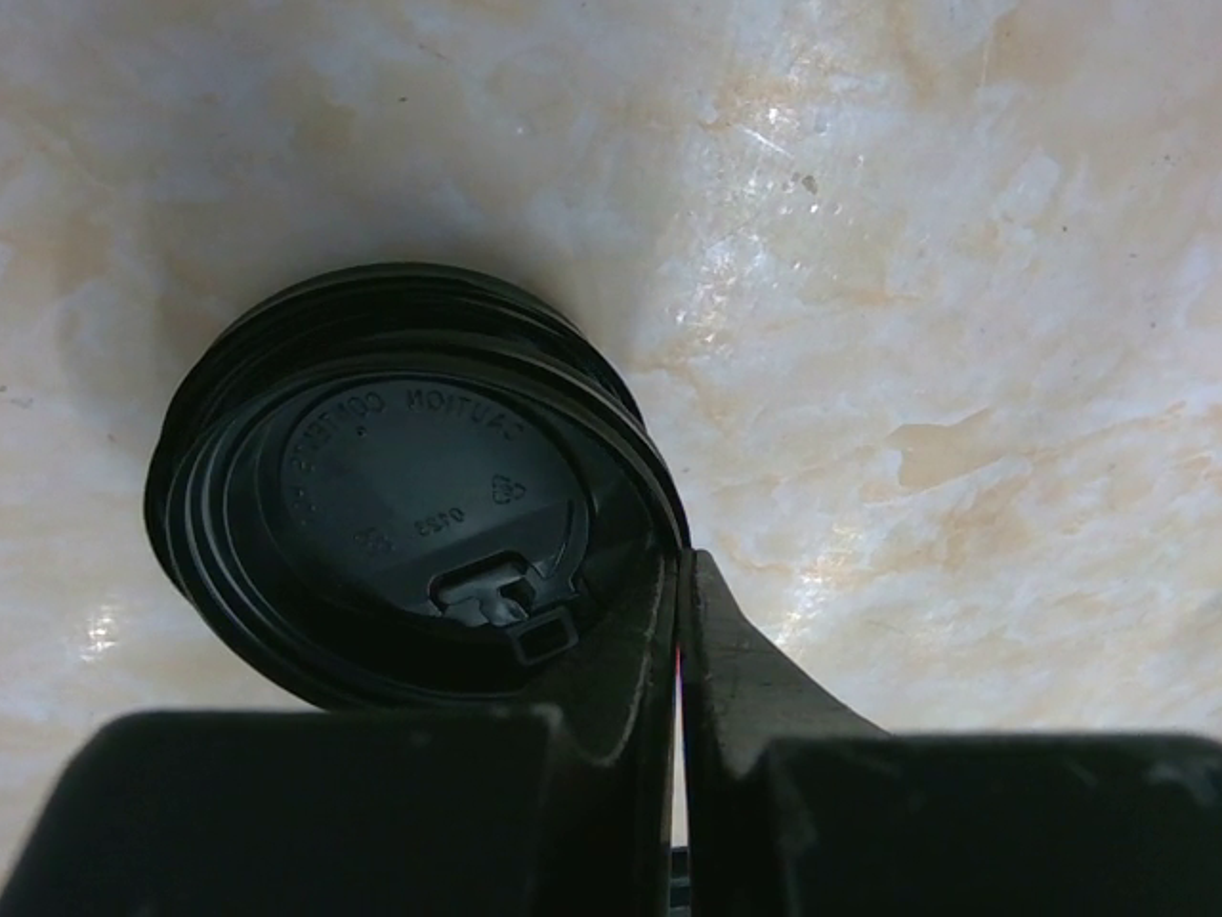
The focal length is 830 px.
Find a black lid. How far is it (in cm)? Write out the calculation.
Position in the image: (413, 507)
Edge pixels: (230, 643), (573, 331)
Span in the image = sqrt((573 - 230)^2 + (643 - 331)^2) = 464 px
True span ≈ 9.4 cm
Depth = focal length * true span / span in the image = 830 * 9.4 / 464 = 16.8 cm
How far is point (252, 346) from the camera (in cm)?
14.2
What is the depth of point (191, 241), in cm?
14.7
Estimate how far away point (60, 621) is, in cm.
19.8
